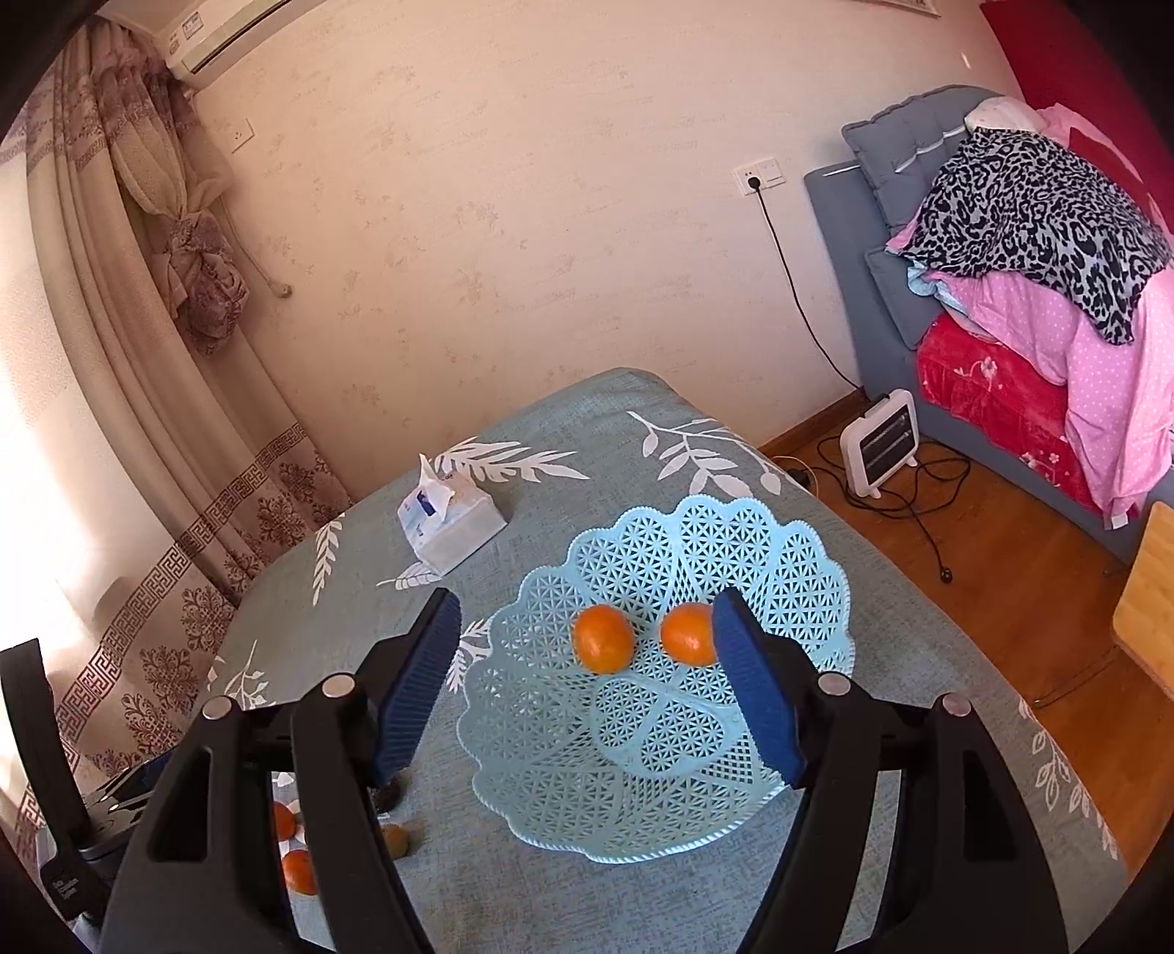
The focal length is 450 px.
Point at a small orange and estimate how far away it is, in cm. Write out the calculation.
Position in the image: (601, 634)
Opposite edges: (572, 639), (634, 639)
Span in the image = 634 - 572 = 62 px
Physical span ≈ 3.7 cm
Depth = focal length * physical span / span in the image = 450 * 3.7 / 62 = 26.9 cm
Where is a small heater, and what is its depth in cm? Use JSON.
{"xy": [878, 442], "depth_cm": 107.2}
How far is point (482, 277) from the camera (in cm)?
107.8
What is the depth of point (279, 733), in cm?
6.2
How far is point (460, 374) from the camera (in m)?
1.175
